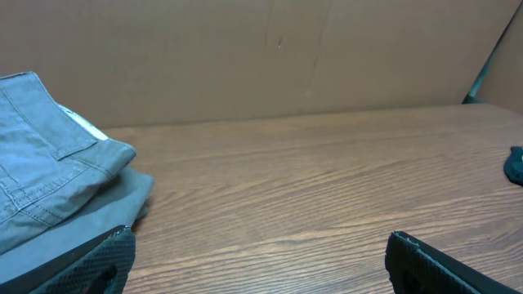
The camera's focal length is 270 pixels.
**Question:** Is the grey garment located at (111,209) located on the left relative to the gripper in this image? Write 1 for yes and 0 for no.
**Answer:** 1

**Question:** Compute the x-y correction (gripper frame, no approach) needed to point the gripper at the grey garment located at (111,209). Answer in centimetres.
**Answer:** Move the gripper 16.3 cm left and 11.4 cm down.

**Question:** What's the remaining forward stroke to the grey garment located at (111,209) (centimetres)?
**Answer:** Roughly 15.6 cm ahead of the tips.

